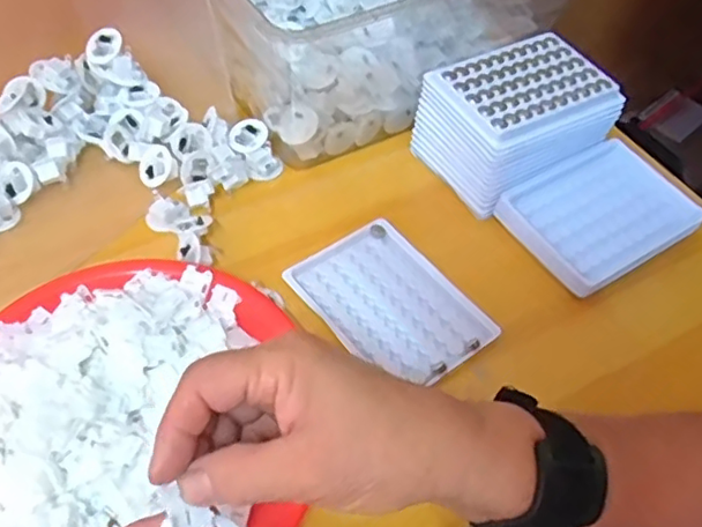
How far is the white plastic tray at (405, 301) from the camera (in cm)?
47.5
